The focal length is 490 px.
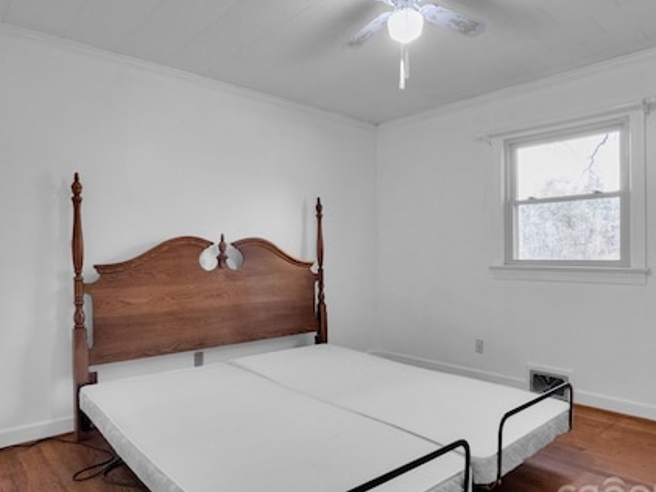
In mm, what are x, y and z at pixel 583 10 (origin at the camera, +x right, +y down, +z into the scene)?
(1329, -1226, 2547)

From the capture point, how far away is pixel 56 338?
2898 millimetres

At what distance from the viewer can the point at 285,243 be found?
4.06 m

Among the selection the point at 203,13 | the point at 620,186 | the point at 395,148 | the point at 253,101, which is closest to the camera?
the point at 203,13

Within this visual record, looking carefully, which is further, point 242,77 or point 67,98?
point 242,77

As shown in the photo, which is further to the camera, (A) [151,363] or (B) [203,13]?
(A) [151,363]

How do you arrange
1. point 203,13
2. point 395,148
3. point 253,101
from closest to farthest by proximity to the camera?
point 203,13 → point 253,101 → point 395,148

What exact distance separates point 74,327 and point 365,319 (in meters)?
2.57

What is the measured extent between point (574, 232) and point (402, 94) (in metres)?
1.66

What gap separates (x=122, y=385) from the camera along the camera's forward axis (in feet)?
9.09

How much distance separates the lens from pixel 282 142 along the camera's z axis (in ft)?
13.3

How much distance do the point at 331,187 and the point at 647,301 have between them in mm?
2561

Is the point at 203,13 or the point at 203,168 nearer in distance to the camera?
the point at 203,13

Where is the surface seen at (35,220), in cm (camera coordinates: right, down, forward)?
(-170, -15, 284)

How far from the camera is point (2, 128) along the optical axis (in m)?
2.74

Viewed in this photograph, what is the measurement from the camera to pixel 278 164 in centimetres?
400

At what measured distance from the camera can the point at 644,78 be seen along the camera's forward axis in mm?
3094

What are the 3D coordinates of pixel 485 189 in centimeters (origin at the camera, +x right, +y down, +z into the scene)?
(127, -46, 391)

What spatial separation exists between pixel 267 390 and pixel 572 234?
7.92ft

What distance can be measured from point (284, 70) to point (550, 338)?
8.85 ft

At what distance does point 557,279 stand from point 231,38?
2.72m

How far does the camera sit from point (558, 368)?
11.4 feet

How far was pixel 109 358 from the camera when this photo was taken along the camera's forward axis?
117 inches
